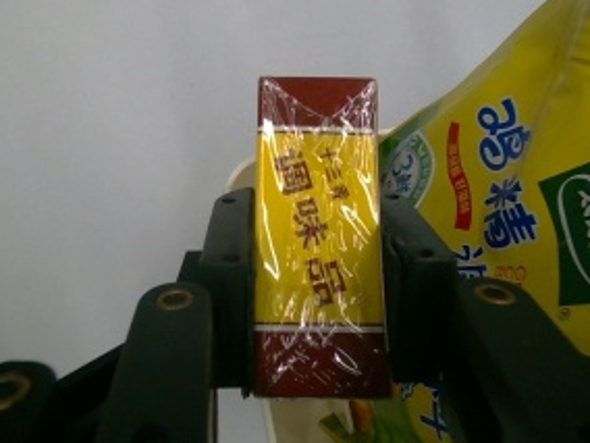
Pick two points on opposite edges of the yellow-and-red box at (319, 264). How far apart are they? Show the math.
Actual size: about 6.3 cm
Edge pixels: (314, 80), (323, 396)
Apparent size = sqrt((323 - 314)^2 + (396 - 80)^2) = 316 px
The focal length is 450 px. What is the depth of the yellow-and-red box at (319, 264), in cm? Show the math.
Distance = focal length * actual size / apparent size = 450 * 6.3 / 316 = 9.0 cm
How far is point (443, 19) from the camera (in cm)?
31.3
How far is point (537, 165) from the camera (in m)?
0.123
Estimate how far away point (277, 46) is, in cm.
28.8
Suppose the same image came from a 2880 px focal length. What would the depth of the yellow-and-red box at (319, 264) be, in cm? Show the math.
Distance = focal length * actual size / apparent size = 2880 * 6.3 / 316 = 57.4 cm
